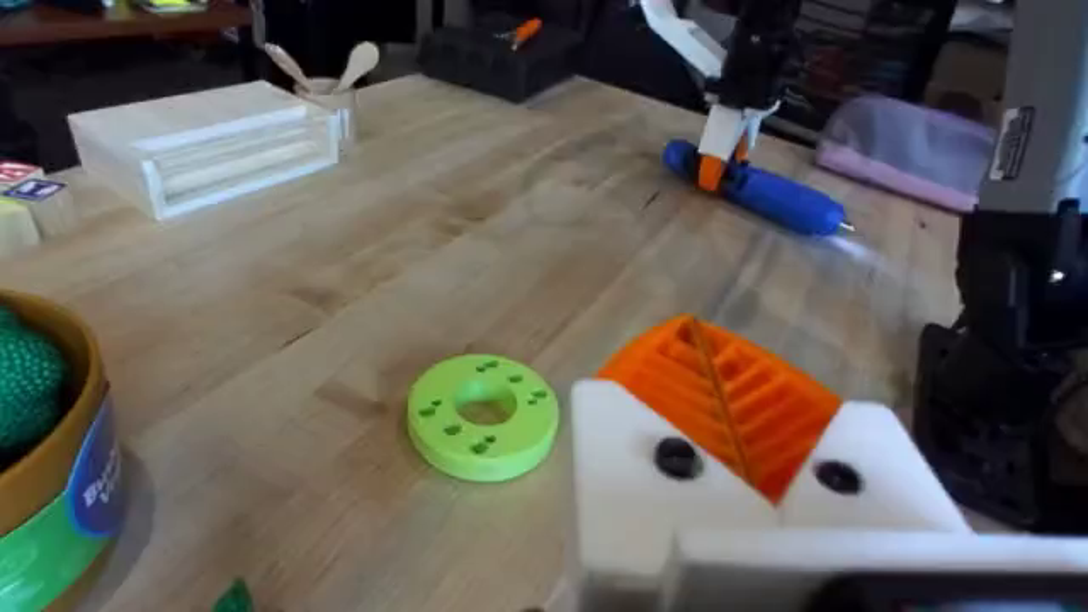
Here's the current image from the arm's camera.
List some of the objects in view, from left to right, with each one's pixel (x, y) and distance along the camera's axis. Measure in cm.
1. wooden letter block: [50, 204]; 46.5 cm
2. white wooden box: [172, 157]; 51.0 cm
3. wooden spoon: [362, 58]; 63.3 cm
4. green round disc: [470, 417]; 37.5 cm
5. black box: [475, 58]; 85.5 cm
6. orange screwdriver: [519, 36]; 86.4 cm
7. clear pink plastic container: [934, 157]; 77.5 cm

